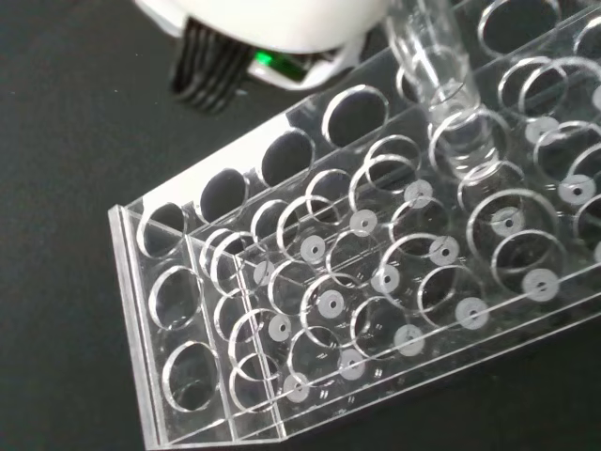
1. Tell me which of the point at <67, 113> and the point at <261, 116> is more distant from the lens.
The point at <67, 113>
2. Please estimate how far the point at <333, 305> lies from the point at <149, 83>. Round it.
Approx. 17 cm
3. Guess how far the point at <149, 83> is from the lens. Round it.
Approx. 31 cm
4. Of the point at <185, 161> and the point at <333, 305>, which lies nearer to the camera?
The point at <333, 305>
